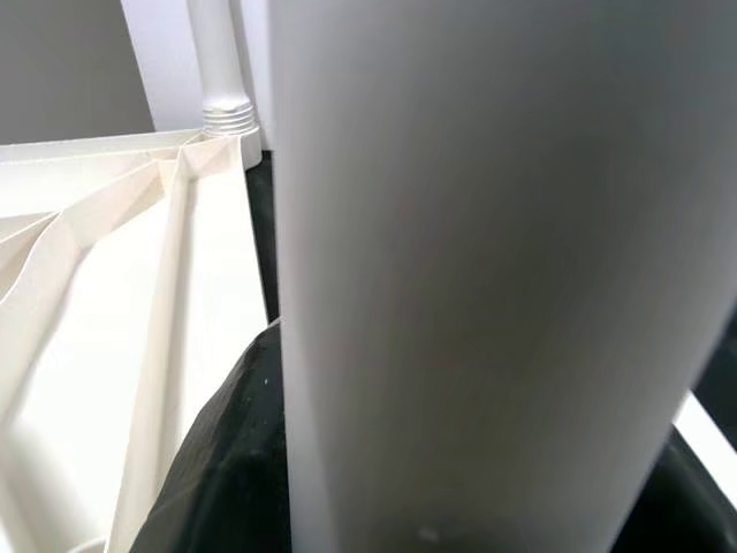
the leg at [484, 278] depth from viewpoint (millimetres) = 52
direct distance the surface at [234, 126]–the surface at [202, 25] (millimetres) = 88
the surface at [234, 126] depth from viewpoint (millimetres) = 441
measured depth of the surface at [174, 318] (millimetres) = 262
